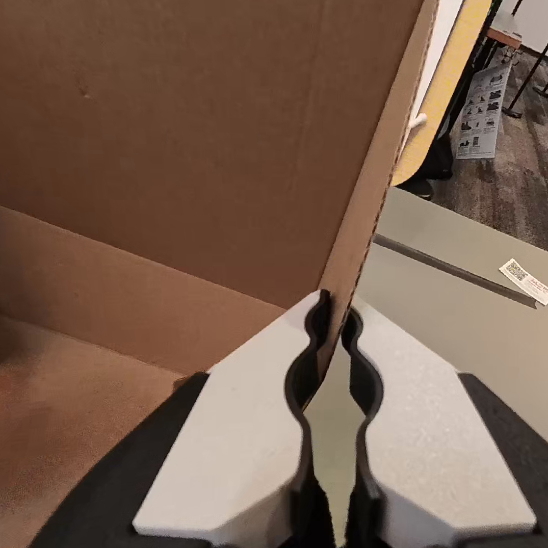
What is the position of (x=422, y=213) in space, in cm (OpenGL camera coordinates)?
(25.0, 9.6, -66.4)

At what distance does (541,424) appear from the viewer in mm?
394

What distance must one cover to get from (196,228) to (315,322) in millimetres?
141

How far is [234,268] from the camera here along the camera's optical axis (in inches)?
10.25

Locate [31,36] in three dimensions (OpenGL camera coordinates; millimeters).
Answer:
(-89, 88, -191)

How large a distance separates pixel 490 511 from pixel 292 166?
15.4 centimetres

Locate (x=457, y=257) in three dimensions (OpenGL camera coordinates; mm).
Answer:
(281, 24, -595)

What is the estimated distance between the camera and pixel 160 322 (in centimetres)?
32.8

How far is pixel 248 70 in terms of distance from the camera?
0.16 metres

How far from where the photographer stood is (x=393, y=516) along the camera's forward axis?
6.1 centimetres

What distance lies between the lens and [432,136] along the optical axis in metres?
0.44

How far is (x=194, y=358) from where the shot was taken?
34.4cm

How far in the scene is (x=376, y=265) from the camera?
541 millimetres

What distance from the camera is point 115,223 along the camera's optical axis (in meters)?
0.27
